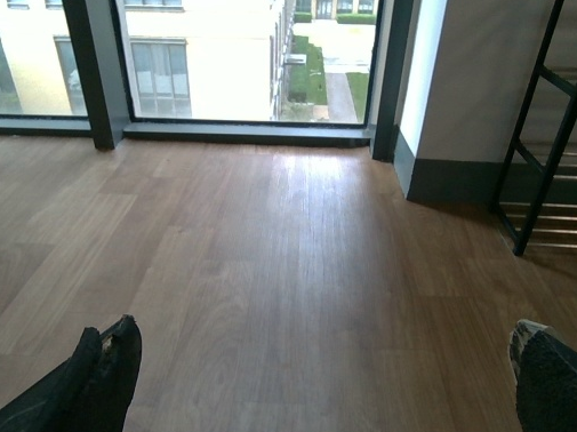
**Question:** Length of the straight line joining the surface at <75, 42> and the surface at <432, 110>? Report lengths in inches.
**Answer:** 39.6 in

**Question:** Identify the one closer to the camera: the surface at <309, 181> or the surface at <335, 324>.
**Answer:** the surface at <335, 324>

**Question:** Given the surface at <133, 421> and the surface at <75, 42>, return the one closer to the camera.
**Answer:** the surface at <133, 421>

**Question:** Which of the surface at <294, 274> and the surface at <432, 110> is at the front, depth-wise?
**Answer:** the surface at <294, 274>

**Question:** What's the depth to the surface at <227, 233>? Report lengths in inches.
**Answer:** 38.9 in

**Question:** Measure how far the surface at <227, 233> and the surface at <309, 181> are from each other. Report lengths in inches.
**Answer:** 13.2 in

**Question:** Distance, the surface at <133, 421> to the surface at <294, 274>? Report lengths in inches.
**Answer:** 14.9 in

